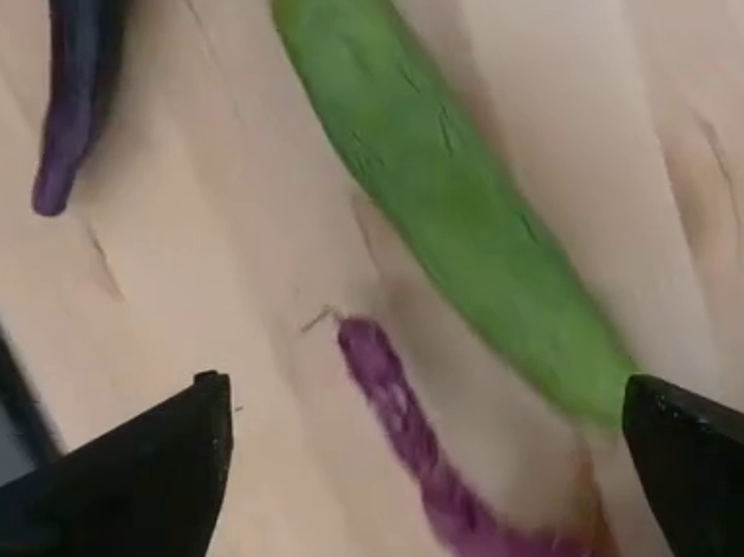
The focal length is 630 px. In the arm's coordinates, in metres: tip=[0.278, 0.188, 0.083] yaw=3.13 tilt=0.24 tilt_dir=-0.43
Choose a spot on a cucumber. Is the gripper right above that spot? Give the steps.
Cucumber: pixel (425, 166)
Going straight down, the gripper lands at: (471, 298)
Gap right in the image: about -0.013 m
Gap up in the image: about 0.035 m
Image right, in the arm's axes = (cos(yaw), sin(yaw)) = (cos(3.13), sin(3.13)) = (-1.000, 0.012)
Image up, in the arm's axes = (-sin(yaw), cos(yaw)) = (-0.012, -1.000)
Move = gap right * image right + gap up * image up = -0.013 * (-1.000, 0.012) + 0.035 * (-0.012, -1.000) = (0.013, -0.035) m
Target = tip + move = (0.278, 0.188) + (0.013, -0.035) = (0.291, 0.153) m
Length of the move = sqrt(0.013^2 + (-0.035)^2) = 0.037 m
Lined up (within 0.02 m)? 0.037 >= 0.02, so no
